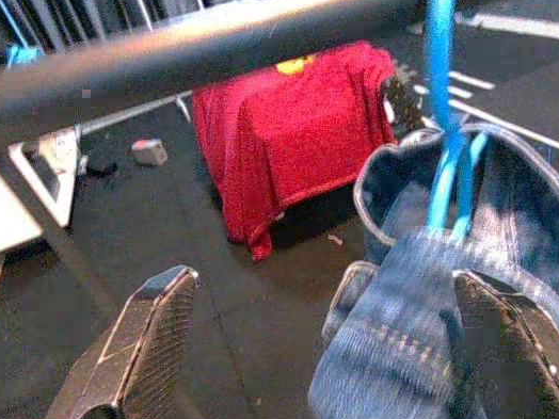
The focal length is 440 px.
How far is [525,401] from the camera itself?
0.075m

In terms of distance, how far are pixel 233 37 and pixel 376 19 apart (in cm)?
3.9

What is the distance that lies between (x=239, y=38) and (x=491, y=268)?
94 millimetres

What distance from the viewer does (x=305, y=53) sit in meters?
0.127

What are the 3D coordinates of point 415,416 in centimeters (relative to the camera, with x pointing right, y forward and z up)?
(3.6, 11.1, -5.5)

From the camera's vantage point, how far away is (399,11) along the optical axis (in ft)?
0.390

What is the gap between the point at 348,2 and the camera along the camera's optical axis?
11.5cm

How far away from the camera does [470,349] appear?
0.100m

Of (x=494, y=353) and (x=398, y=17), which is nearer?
(x=494, y=353)

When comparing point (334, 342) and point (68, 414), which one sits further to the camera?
point (334, 342)

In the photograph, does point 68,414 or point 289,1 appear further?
point 289,1

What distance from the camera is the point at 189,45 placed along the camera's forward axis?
0.386ft

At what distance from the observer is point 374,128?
4.033 feet

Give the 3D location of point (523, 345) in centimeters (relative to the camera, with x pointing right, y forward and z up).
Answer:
(4.5, 7.6, -2.5)

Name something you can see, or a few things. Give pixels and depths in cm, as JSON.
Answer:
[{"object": "denim", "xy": [434, 323], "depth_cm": 11.8}]

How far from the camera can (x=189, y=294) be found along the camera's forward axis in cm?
10.7

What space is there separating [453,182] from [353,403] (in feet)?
0.262
